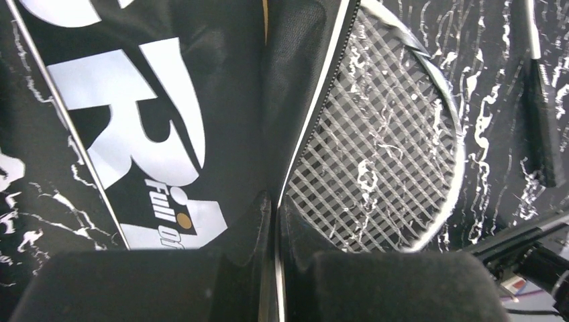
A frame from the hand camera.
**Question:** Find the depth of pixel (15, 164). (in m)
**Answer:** 0.205 metres

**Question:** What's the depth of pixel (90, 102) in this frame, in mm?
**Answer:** 207 millimetres

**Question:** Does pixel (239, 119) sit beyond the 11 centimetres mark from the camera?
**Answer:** yes

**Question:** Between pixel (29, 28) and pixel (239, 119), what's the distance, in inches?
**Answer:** 5.8 inches

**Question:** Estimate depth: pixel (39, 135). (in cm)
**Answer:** 20.4 centimetres

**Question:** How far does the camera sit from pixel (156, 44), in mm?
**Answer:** 204 millimetres

